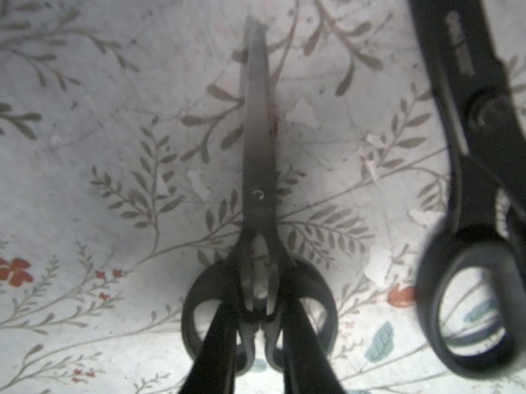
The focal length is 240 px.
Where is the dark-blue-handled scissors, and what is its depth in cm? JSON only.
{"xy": [224, 284], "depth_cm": 8.2}
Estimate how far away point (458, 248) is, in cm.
7.5
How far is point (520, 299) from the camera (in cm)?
7.9
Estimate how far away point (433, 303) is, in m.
0.083
